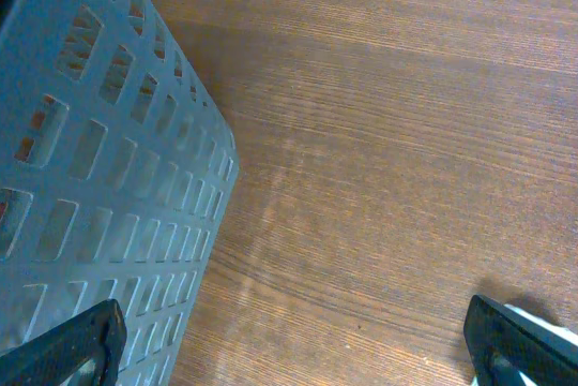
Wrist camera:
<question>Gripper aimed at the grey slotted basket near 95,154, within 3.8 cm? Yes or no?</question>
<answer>No</answer>
